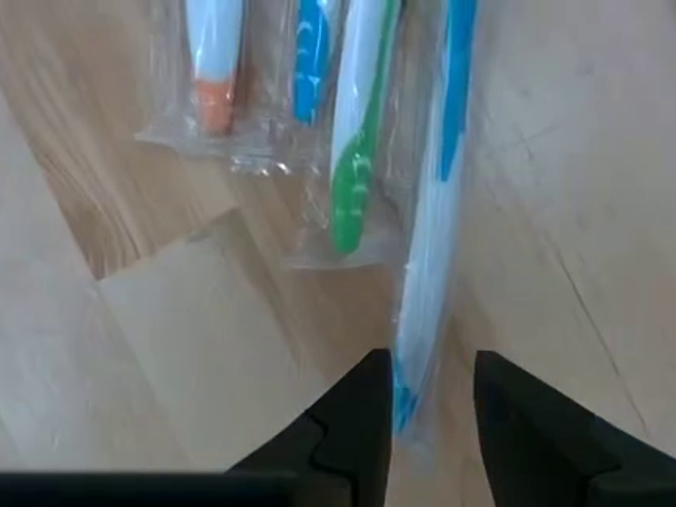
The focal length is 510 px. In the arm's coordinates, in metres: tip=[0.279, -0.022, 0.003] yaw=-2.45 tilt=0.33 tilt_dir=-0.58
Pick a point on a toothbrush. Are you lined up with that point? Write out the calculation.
Toothbrush: pixel (362, 53)
Going straight down, the gripper lands at: (435, 359)
Error right in the image: about -0.016 m
Error up in the image: about 0.069 m
Image right, in the arm's axes = (cos(yaw), sin(yaw)) = (cos(-2.45), sin(-2.45)) = (-0.770, -0.638)
Image up, in the arm's axes = (-sin(yaw), cos(yaw)) = (0.638, -0.770)
Move = error right * image right + error up * image up = -0.016 * (-0.770, -0.638) + 0.069 * (0.638, -0.770) = (0.056, -0.043) m
Goal = tip + move = (0.279, -0.022) + (0.056, -0.043) = (0.335, -0.065) m
Distance to move = sqrt(0.056^2 + (-0.043)^2) = 0.071 m
Lined up (within 0.02 m)? 0.071 >= 0.02, so no
